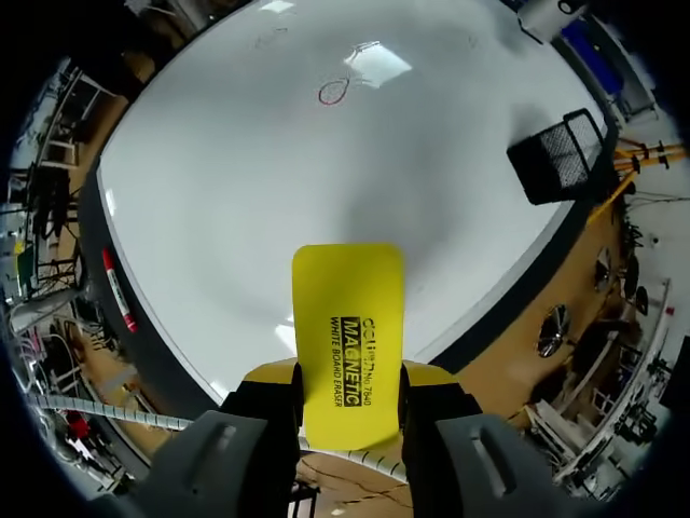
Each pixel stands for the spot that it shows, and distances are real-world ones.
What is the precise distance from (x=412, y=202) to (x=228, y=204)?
17.5 centimetres

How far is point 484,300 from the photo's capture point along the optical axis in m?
0.203

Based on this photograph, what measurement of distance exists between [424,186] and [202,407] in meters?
0.393

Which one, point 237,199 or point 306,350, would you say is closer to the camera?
point 306,350

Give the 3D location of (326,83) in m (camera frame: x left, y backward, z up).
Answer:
(0.025, -0.179, 0.185)

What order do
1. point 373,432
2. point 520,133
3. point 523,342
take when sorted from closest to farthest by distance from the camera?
point 373,432
point 520,133
point 523,342

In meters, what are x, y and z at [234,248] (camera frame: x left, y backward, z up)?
(0.112, -0.199, 0.015)

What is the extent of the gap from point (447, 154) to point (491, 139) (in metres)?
0.063

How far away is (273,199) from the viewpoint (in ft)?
0.635

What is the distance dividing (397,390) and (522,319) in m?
1.372

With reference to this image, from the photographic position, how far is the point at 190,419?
0.230 m

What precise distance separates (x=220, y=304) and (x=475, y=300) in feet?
0.857

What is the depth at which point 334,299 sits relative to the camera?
0.089 m

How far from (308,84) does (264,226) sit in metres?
0.156

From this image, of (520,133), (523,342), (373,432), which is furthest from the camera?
(523,342)

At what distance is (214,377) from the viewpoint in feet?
0.706

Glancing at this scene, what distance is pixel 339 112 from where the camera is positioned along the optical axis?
0.183 m

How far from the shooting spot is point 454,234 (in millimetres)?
195

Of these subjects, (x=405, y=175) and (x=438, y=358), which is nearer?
(x=405, y=175)

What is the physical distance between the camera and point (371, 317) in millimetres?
88

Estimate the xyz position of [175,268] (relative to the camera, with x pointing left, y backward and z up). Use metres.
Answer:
(0.199, -0.202, -0.004)

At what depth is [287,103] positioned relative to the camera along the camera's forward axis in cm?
18.2
